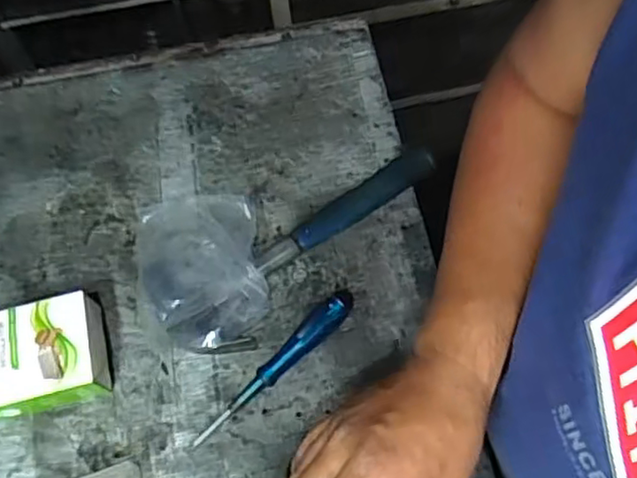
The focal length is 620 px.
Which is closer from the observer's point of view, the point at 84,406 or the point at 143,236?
the point at 84,406

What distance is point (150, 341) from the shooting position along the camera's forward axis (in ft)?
2.043

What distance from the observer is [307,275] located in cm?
64.6

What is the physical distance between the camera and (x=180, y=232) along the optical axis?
663mm

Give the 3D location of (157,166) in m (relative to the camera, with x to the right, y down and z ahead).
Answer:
(-0.184, -0.083, 0.713)

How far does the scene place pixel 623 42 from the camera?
27.2cm

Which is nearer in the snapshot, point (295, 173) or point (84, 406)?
point (84, 406)

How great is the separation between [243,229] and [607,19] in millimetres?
446

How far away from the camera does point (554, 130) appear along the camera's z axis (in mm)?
406

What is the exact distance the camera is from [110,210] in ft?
2.256

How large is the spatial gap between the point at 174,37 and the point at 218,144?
1.147 m

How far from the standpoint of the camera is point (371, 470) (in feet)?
1.207

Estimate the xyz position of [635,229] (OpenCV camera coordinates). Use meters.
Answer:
(0.139, -0.004, 0.273)

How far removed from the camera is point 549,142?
408 millimetres

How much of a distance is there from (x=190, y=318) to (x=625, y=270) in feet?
1.303

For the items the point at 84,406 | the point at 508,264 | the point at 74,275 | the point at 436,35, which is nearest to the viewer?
the point at 508,264

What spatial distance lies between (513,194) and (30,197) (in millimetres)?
538

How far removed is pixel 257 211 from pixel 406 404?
333mm

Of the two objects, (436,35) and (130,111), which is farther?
(436,35)

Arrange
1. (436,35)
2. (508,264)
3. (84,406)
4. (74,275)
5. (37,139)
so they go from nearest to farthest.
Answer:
(508,264) → (84,406) → (74,275) → (37,139) → (436,35)

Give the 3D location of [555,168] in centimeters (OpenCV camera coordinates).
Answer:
(15.7, -4.7, 41.2)

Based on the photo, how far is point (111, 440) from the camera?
586 mm

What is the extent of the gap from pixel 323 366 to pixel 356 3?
1.039 m
